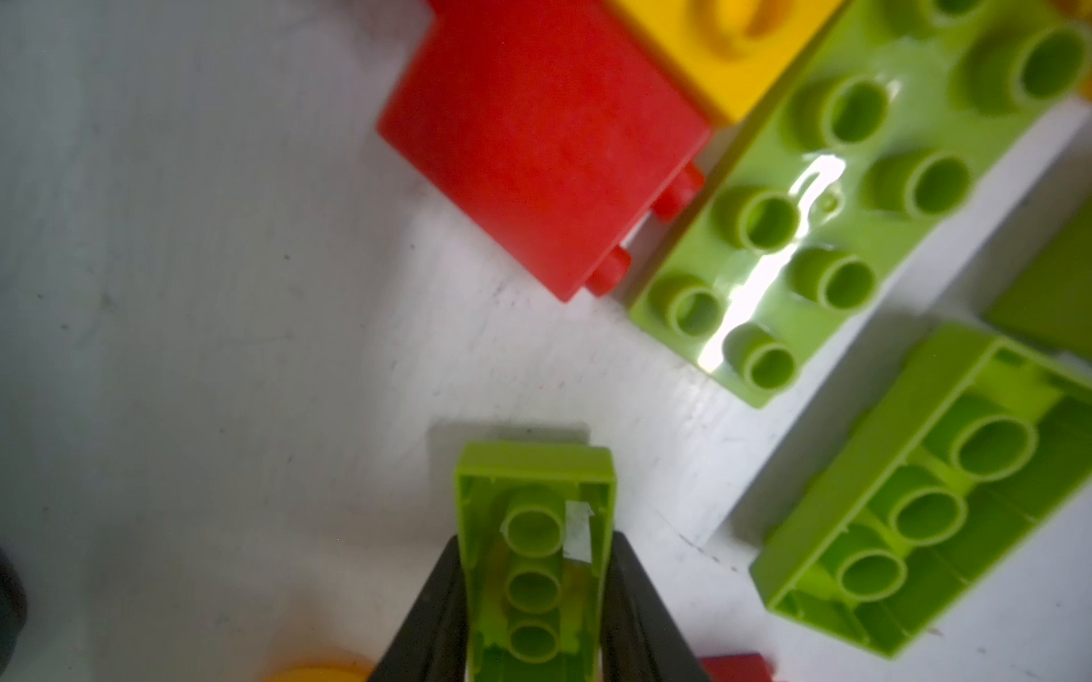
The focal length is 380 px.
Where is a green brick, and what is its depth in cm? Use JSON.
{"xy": [532, 593], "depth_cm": 8.3}
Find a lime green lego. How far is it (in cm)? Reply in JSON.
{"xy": [968, 453], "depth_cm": 7.3}
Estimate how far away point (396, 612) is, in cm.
11.3
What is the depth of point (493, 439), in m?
0.09
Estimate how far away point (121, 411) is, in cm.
9.7
